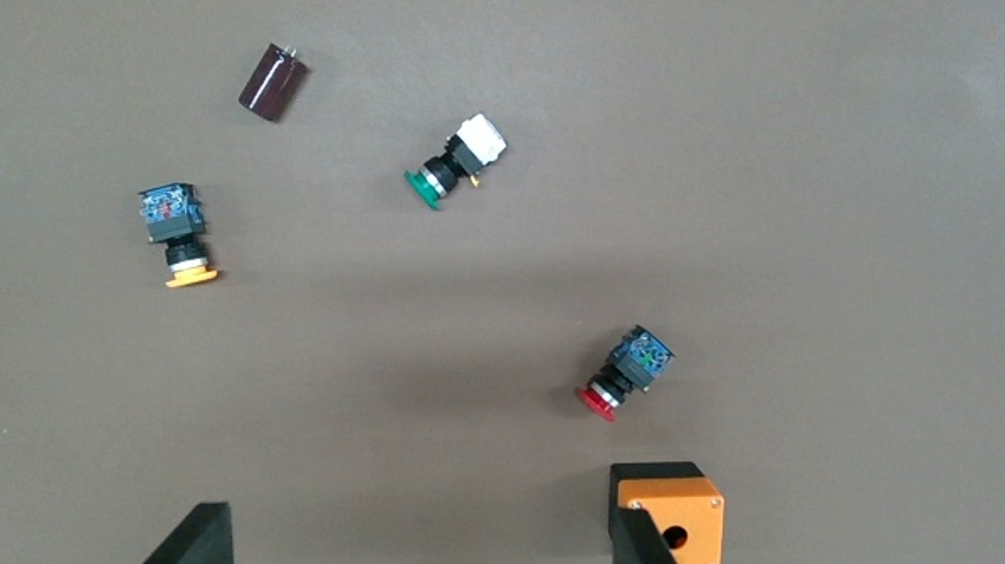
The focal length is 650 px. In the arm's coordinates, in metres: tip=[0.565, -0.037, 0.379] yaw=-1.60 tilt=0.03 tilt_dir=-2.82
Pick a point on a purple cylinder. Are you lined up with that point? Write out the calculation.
Purple cylinder: pixel (268, 93)
Going straight down, the gripper lands at: (448, 288)
Offset right in the picture ≈ -0.133 m
Offset up in the picture ≈ 0.155 m
Picture right, in the arm's axes = (cos(yaw), sin(yaw)) = (cos(-1.60), sin(-1.60)) = (-0.029, -1.000)
Picture up, in the arm's axes = (-sin(yaw), cos(yaw)) = (1.000, -0.029)
Move = offset right × picture right + offset up × picture up = -0.133 × (-0.029, -1.000) + 0.155 × (1.000, -0.029) = (0.159, 0.129) m
Target = tip + move = (0.565, -0.037) + (0.159, 0.129) = (0.724, 0.092) m
Distance to move = √(0.159² + 0.129²) = 0.205 m
Lined up (within 0.02 m)? 0.205 ≥ 0.02, so no
